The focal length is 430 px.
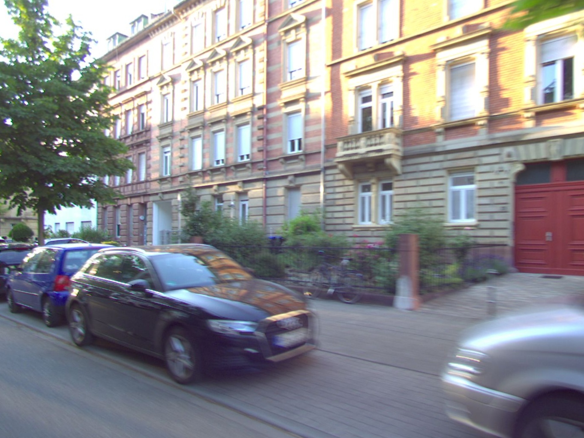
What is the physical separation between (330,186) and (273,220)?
3.89 metres

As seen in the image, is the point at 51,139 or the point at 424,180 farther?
the point at 424,180

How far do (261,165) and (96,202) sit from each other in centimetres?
878

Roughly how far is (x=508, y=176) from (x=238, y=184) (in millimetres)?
13378

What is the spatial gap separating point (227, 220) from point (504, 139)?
962 cm

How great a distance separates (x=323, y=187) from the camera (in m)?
19.1

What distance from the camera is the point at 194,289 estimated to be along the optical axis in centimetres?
650

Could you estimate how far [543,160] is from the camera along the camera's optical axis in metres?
13.1

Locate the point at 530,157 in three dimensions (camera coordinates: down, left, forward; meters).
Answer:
(-1.89, -7.56, 13.33)

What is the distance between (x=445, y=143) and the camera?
15.3m

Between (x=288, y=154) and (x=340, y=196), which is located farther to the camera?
(x=288, y=154)

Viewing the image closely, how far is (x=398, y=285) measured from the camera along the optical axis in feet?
29.8

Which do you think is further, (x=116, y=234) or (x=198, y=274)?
(x=116, y=234)

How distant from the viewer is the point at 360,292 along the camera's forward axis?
9173 mm

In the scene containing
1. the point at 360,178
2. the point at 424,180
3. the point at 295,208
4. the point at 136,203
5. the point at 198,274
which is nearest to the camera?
the point at 198,274

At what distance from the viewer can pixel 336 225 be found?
18560 mm

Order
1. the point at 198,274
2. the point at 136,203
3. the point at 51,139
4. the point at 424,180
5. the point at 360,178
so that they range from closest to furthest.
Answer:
the point at 198,274
the point at 51,139
the point at 424,180
the point at 360,178
the point at 136,203

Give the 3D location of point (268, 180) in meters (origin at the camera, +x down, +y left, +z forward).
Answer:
(-1.87, 1.16, 21.64)

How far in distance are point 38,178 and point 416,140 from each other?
13.2 metres

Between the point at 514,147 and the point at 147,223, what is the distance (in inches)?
932

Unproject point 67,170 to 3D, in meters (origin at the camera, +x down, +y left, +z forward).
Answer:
(-1.41, 6.70, 13.12)

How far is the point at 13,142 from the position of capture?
45.2 feet

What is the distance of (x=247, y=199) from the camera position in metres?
23.1
